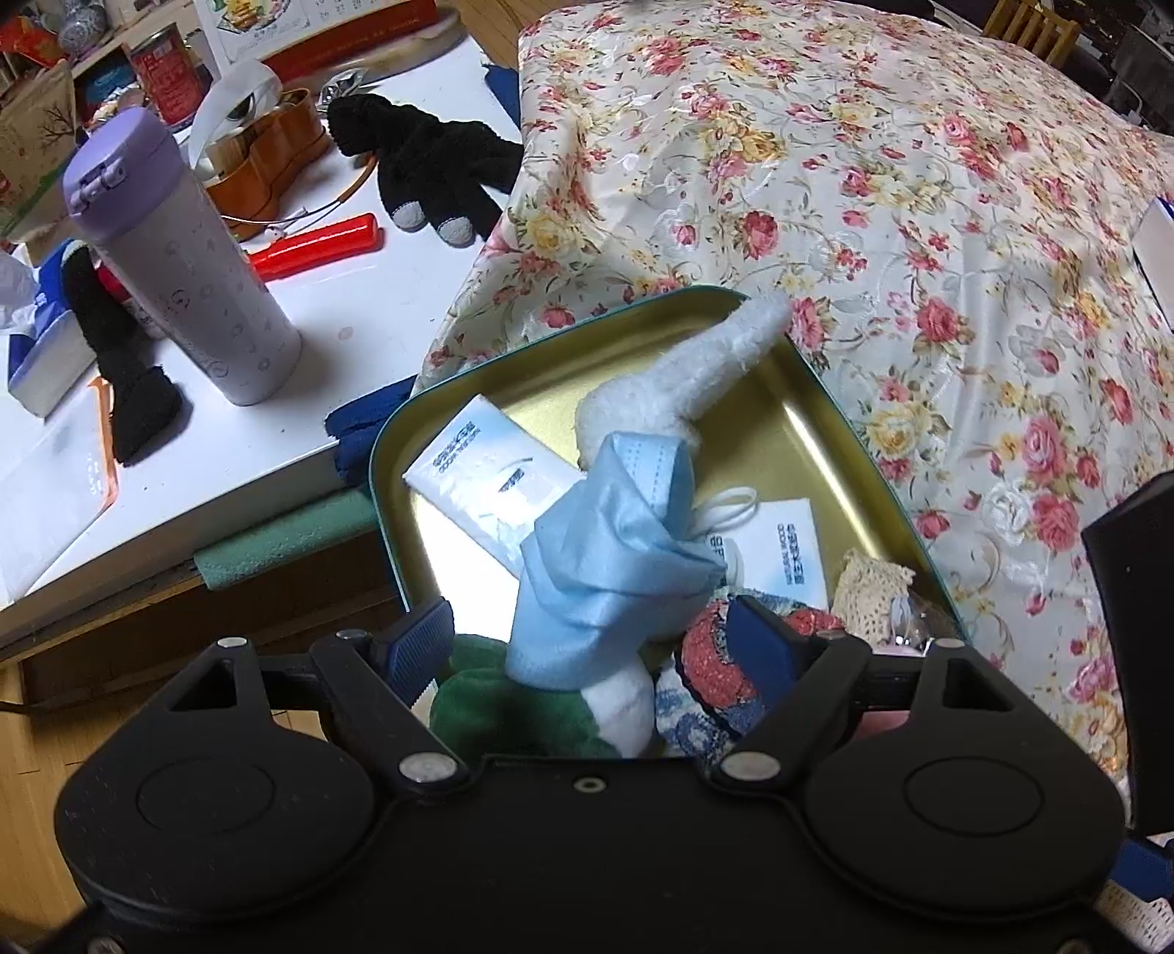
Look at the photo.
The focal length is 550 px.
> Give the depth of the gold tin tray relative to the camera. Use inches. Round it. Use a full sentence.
Measured from the camera, the gold tin tray is 10 in away.
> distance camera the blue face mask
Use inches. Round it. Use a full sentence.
The camera depth at the blue face mask is 6 in.
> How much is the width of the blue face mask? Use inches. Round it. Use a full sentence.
The breadth of the blue face mask is about 2 in.
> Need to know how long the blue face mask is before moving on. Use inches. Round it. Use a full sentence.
Lengthwise, the blue face mask comes in at around 3 in.
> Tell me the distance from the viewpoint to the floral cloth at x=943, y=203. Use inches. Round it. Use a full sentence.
Along the camera's viewing axis, the floral cloth at x=943, y=203 is 9 in out.
